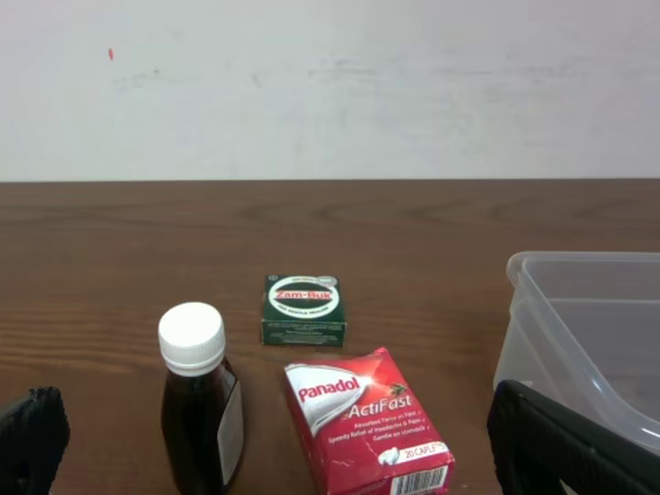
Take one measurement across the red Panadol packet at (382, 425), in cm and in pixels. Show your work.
Actual size ≈ 6.9 cm
Edge pixels: (303, 439), (428, 418)
Size in pixels = √((428 - 303)² + (439 - 418)²) = 127 px
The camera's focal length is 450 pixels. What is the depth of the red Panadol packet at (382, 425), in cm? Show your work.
Distance = focal length · actual size / size in pixels = 450 · 6.9 / 127 = 24.4 cm
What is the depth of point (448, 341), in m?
0.34
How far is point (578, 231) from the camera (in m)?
0.48
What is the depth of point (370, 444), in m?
0.23
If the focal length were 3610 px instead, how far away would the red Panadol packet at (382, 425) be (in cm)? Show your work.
Distance = focal length · actual size / size in pixels = 3610 · 6.9 / 127 = 196.1 cm
